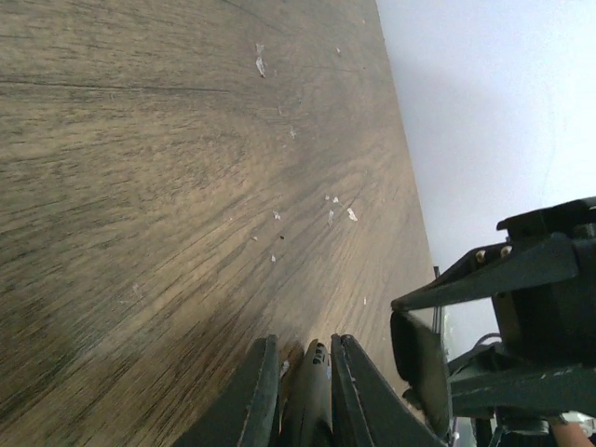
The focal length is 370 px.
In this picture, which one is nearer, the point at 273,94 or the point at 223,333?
the point at 223,333

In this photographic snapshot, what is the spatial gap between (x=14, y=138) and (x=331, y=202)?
204mm

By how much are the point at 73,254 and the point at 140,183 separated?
0.104 feet

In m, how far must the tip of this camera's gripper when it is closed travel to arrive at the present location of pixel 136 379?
0.049

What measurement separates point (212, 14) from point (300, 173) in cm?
9.7

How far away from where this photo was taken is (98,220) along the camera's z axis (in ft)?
0.328

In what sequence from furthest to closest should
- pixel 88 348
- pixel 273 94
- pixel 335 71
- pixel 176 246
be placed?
pixel 335 71 > pixel 273 94 > pixel 176 246 > pixel 88 348

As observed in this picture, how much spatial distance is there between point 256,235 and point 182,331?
2.42 inches

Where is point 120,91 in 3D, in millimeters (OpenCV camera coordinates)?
(-57, -42, 114)

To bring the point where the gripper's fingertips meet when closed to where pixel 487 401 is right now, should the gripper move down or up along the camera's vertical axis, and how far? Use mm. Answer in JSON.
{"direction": "down", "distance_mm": 40}

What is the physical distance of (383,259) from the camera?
376 millimetres

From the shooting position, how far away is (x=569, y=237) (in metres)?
0.175

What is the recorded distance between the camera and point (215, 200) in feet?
0.483

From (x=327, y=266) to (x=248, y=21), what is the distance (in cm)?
15.2

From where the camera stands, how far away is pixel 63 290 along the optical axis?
8.9 centimetres

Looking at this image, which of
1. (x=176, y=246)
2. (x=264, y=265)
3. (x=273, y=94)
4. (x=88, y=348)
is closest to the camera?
(x=88, y=348)

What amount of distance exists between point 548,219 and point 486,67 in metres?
0.550

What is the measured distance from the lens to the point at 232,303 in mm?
147

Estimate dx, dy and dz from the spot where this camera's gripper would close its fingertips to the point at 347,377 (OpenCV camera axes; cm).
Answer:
(0.8, -0.6, -2.6)

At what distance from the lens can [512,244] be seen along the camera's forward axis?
17.8 centimetres

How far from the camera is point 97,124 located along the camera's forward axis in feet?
0.342

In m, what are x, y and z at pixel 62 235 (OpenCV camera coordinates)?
(-0.060, 0.002, 0.091)

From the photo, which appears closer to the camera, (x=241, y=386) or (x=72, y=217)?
(x=241, y=386)

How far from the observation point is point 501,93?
628 mm

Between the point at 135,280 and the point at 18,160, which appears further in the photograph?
the point at 135,280

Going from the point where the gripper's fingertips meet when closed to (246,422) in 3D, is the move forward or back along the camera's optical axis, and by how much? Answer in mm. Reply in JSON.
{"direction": "back", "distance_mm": 40}

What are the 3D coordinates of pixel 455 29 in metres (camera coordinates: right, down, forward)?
(0.263, -0.337, 0.616)
